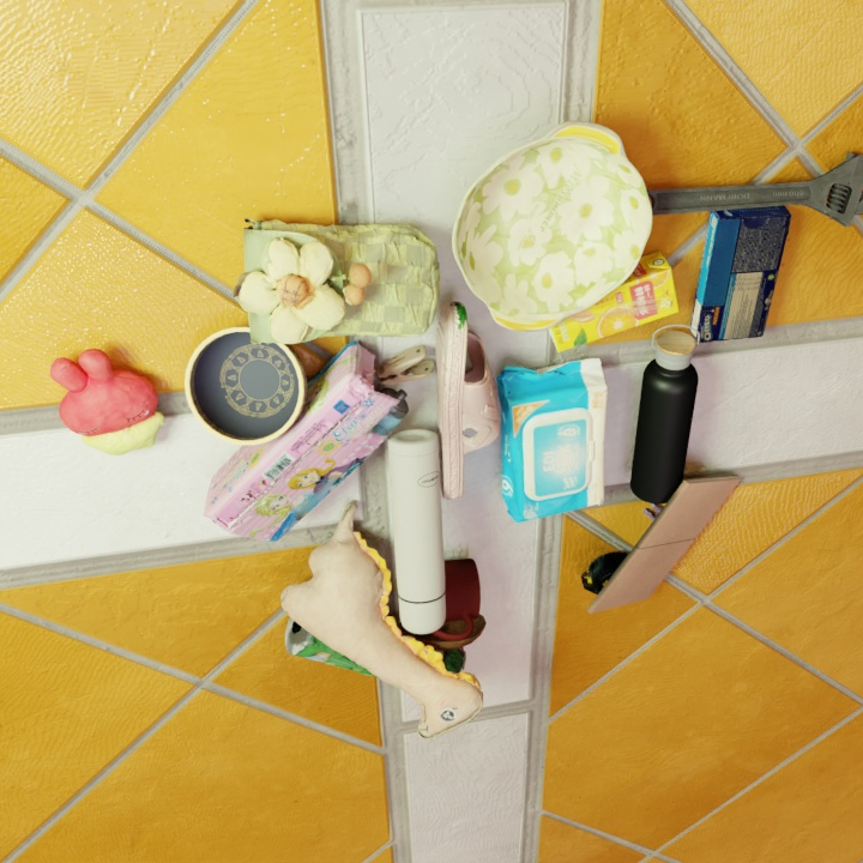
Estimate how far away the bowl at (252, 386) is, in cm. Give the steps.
Edges: (184, 385), (306, 385)
True size parallel to the image plane ≈ 11.8 cm
Apparent size = 306 - 184 = 122 px
Focal length ≈ 1100 px
Distance = focal length × true size / apparent size = 1100 × 11.8 / 122 = 106.4 cm
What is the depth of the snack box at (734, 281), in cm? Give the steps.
Edges: (752, 208), (727, 340)
True size parallel to the image plane ≈ 14.1 cm
Apparent size = √((752 - 727)² + (340 - 208)²) = 134 px
Distance = focal length × true size / apparent size = 1100 × 14.1 / 134 = 115.7 cm
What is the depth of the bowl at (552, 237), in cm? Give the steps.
Edges: (463, 278), (642, 177)
True size parallel to the image plane ≈ 19.4 cm
Apparent size = √((642 - 463)² + (278 - 177)²) = 206 px
Distance = focal length × true size / apparent size = 1100 × 19.4 / 206 = 103.6 cm
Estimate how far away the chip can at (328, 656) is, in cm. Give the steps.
Edges: (285, 640), (462, 670)
True size parallel to the image plane ≈ 22.2 cm
Apparent size = √((462 - 285)² + (670 - 640)²) = 180 px
Distance = focal length × true size / apparent size = 1100 × 22.2 / 180 = 135.7 cm
